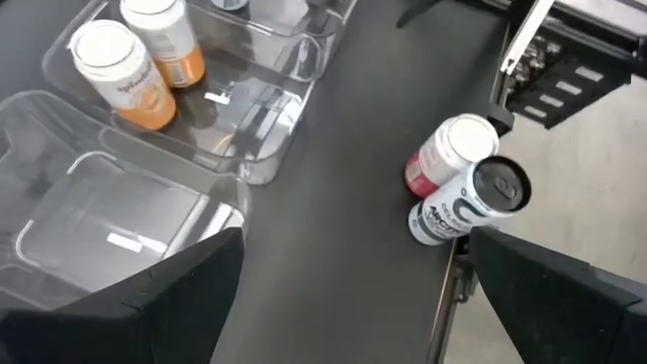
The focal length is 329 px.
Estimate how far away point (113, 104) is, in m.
0.355
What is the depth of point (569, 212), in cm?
149.1
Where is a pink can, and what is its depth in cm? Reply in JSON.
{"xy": [445, 152], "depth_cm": 34.2}
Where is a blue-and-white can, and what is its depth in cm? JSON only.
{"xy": [470, 203], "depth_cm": 29.5}
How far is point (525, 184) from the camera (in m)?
0.291
